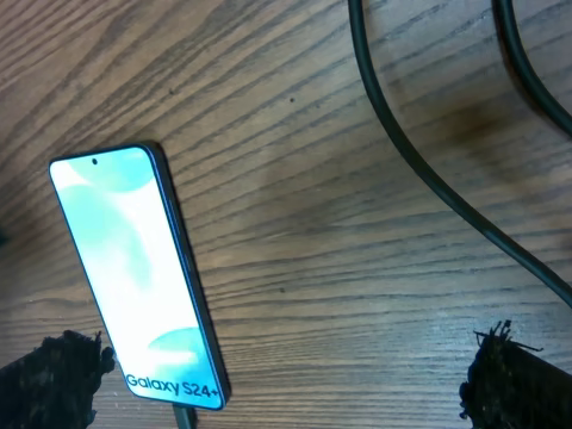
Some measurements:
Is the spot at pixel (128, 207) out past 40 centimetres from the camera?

No

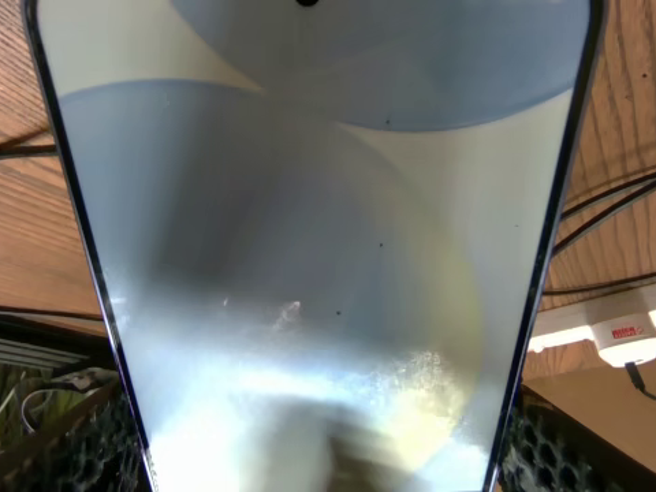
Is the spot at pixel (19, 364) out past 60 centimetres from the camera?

No

